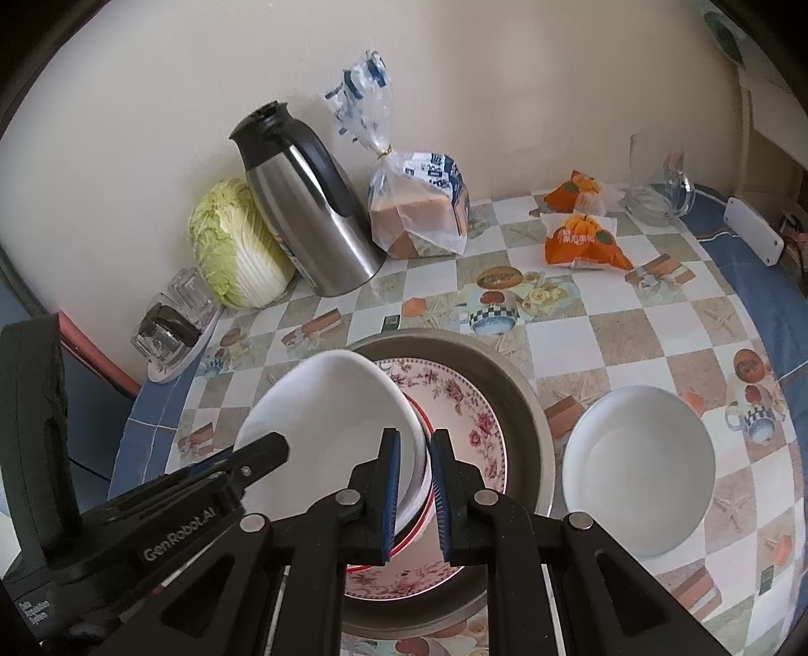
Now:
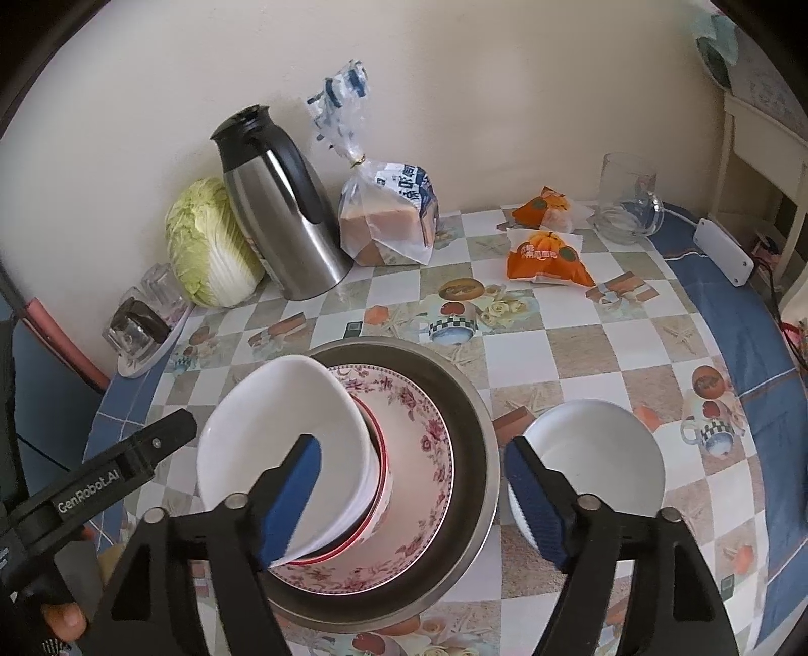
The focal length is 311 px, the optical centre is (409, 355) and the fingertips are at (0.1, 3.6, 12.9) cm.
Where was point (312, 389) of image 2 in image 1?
[356, 384]
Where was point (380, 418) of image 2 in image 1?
[428, 412]
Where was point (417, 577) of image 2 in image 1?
[472, 576]
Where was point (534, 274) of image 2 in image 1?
[572, 259]
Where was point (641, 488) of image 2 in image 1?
[693, 477]
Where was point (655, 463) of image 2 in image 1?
[706, 451]
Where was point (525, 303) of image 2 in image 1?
[565, 289]
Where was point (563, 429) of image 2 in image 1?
[615, 417]
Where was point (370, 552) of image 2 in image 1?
[417, 554]
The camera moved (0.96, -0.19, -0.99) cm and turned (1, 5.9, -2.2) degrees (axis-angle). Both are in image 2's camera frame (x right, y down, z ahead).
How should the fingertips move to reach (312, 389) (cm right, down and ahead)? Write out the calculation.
Match in image 1: (356, 384)
Lens distortion: too large to triangulate
Estimated depth ≈ 16.4 cm
Right of the camera ≈ -5.3 cm
Down from the camera ≈ 1.9 cm
From the fingertips = (right, down, depth) - fingertips = (-5.3, 1.9, 16.4) - (0.1, 3.6, 12.9) = (-5.4, -1.7, 3.5) cm
Between the fingers? no
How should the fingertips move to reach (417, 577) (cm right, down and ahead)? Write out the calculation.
Match in image 1: (472, 576)
Lens distortion: too large to triangulate
Estimated depth ≈ 14.8 cm
Right of the camera ≈ 0.5 cm
Down from the camera ≈ 12.9 cm
From the fingertips = (right, down, depth) - fingertips = (0.5, 12.9, 14.8) - (0.1, 3.6, 12.9) = (0.4, 9.3, 1.9) cm
Between the fingers? no
